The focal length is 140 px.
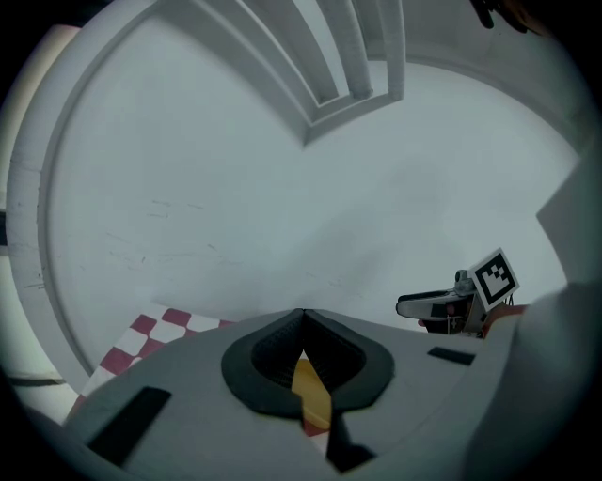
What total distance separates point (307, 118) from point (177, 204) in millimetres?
848

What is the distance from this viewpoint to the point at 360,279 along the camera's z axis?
609 mm

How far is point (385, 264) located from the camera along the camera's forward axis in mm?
565

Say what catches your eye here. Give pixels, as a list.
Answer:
- yellow container [311, 393]

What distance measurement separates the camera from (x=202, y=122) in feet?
1.01

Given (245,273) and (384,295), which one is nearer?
(384,295)

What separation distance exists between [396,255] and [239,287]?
762 millimetres

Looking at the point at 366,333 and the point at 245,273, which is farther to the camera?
the point at 245,273

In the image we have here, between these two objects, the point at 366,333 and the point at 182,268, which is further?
the point at 182,268

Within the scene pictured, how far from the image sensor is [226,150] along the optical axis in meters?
0.42

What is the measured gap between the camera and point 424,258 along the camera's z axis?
48.7cm

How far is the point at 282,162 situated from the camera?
0.68m

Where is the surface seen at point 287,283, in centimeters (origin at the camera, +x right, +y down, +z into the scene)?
(-8.4, 24.9, 78.4)

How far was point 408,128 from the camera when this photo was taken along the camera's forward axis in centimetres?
50.9

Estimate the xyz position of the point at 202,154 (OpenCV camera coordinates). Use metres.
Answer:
(-0.316, -0.271, 0.357)

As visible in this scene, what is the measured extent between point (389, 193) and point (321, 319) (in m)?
0.67

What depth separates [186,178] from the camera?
1.125 ft

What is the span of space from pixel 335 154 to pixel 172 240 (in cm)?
81.9
